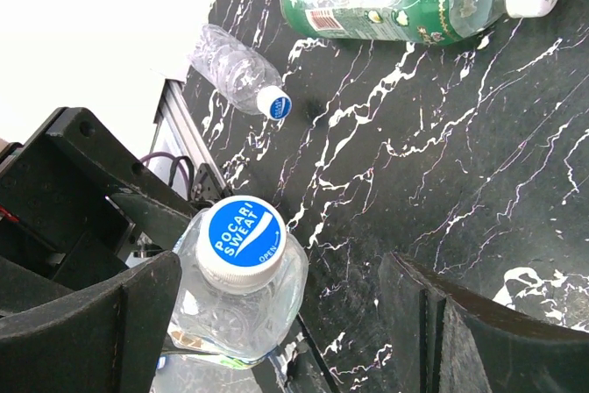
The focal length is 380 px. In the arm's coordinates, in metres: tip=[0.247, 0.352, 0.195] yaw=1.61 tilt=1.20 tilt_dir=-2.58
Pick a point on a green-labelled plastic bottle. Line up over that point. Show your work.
Green-labelled plastic bottle: at (437, 22)
Where the gripper would land: (279, 258)
Error right in the image ≈ 0.000 m
Error up in the image ≈ 0.141 m
Image right, in the arm's axes = (cos(yaw), sin(yaw)) = (cos(1.61), sin(1.61)) = (-0.039, 0.999)
Image up, in the arm's axes = (-sin(yaw), cos(yaw)) = (-0.999, -0.039)
Move = error right * image right + error up * image up = 0.000 * (-0.039, 0.999) + 0.141 * (-0.999, -0.039) = (-0.141, -0.005) m
New position = tip + move = (0.247, 0.352) + (-0.141, -0.005) = (0.106, 0.347) m
Length of the move = sqrt((-0.141)^2 + (-0.005)^2) = 0.141 m
Lined up before moving (within 0.02 m)? 0.141 >= 0.02, so no
